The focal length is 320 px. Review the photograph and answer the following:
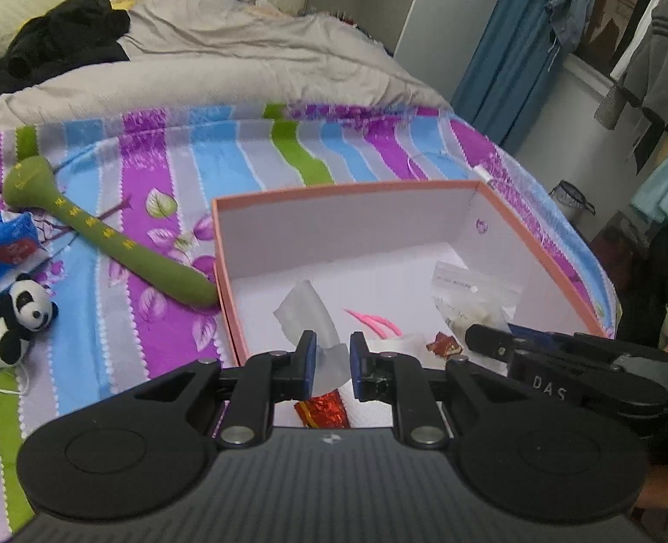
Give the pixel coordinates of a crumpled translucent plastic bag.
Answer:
[306,310]

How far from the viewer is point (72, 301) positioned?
10.96 inches

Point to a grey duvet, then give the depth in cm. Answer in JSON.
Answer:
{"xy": [231, 66], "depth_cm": 51.8}

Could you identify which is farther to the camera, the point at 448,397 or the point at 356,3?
the point at 356,3

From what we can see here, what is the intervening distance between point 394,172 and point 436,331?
318 millimetres

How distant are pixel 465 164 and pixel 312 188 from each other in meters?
0.479

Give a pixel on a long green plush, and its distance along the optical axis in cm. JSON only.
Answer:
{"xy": [106, 238], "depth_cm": 31.7}

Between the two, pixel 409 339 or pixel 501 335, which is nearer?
pixel 501 335

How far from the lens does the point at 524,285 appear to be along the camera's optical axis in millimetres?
356

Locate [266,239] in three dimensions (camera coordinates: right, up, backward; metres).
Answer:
(-0.069, 0.033, -0.324)

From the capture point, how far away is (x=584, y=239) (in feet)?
5.611

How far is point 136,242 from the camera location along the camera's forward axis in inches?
12.81

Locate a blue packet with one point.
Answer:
(13, 247)

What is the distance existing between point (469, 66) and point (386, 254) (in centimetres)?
225.7

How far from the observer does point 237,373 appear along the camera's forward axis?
0.088 metres

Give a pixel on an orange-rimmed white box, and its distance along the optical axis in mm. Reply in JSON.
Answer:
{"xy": [420, 186], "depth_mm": 356}

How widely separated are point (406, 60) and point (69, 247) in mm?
1999

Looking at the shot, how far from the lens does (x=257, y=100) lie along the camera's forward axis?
52.9 cm

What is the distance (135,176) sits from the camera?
0.404 metres

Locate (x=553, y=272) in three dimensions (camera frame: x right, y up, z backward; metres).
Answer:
(0.254, -0.003, -0.310)

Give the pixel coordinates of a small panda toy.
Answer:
(22, 314)

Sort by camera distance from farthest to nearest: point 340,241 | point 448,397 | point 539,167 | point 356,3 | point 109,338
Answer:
point 539,167, point 356,3, point 340,241, point 109,338, point 448,397

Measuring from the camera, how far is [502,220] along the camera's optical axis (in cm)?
37.0
